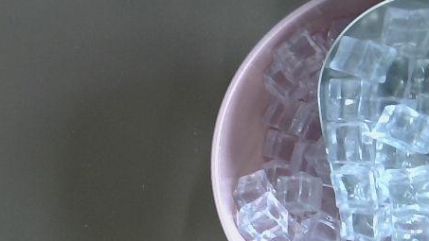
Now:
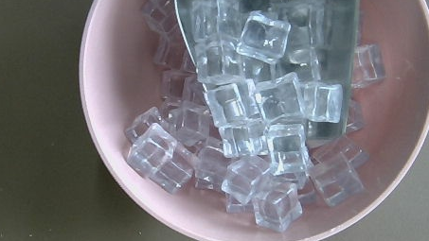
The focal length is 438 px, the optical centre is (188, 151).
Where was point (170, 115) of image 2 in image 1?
[279, 180]
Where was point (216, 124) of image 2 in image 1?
[337, 204]
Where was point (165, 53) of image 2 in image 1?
[276, 114]
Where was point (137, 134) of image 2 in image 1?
[246, 200]
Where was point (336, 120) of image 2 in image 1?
out of view
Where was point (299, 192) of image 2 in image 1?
out of view
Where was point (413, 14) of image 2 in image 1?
out of view
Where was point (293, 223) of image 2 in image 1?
out of view
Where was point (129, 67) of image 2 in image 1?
[241, 126]
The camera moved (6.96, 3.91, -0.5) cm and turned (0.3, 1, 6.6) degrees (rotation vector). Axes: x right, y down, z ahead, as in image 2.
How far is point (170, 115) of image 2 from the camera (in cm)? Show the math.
In image 1: (279, 180)
Lens distortion: small
Corrected for the turn = (279, 180) rotated by (-0.3, -1, -6.6) degrees = (274, 172)
Shift in x = 274 - 170 = 104 px
Pixels from centre = 274 - 188 = 86 px
Depth = (focal length * move right - pixels from centre * move ahead) / shift = (438 * 6.96 - 86 * (-0.5)) / 104 = (3048.48 - (-43)) / 104 = 3091.48 / 104 = 29.7 cm
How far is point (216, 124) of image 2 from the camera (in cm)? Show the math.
In image 1: (337, 204)
Lens distortion: small
Corrected for the turn = (337, 204) rotated by (-0.3, -1, -6.6) degrees = (334, 189)
Shift in x = 334 - 216 = 118 px
Pixels from centre = 334 - 188 = 146 px
Depth = (focal length * move right - pixels from centre * move ahead) / shift = (438 * 6.96 - 146 * (-0.5)) / 118 = (3048.48 - (-73)) / 118 = 3121.48 / 118 = 26.5 cm
